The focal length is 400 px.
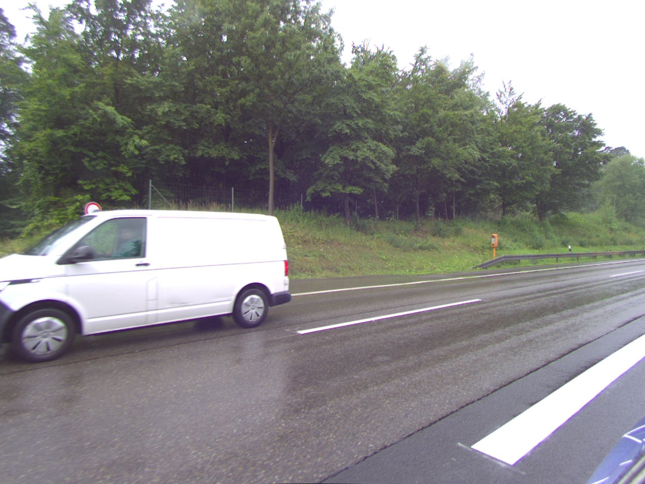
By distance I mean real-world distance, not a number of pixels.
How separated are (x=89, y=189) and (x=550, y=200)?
4941 centimetres

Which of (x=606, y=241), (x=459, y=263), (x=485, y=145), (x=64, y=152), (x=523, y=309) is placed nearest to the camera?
(x=523, y=309)

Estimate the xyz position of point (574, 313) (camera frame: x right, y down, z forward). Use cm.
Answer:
(514, 139, 828)

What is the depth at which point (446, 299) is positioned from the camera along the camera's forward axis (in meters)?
10.0

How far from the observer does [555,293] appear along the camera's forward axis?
11.5 metres

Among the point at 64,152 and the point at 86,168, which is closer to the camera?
the point at 64,152

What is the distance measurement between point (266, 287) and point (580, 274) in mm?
16937

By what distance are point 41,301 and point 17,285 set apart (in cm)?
44

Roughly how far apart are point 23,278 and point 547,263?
29820 millimetres

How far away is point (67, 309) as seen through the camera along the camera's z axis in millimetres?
4997

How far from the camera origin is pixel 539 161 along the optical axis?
126 feet

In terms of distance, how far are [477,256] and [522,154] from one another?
1834cm

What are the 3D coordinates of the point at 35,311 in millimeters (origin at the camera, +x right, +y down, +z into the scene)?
(-3483, 814, 4798)

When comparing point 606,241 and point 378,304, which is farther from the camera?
point 606,241

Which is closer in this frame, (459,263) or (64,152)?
(64,152)

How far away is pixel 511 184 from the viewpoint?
121 ft

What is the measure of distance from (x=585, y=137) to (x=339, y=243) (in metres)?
41.5

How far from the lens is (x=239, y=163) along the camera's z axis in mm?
24325

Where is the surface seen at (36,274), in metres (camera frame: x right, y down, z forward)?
(-3.56, 0.39, 4.93)

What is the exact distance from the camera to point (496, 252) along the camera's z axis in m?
27.1

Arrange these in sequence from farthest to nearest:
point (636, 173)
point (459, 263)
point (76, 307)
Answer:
point (636, 173) > point (459, 263) > point (76, 307)

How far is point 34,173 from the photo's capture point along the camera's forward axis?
62.0ft

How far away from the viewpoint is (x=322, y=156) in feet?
71.6
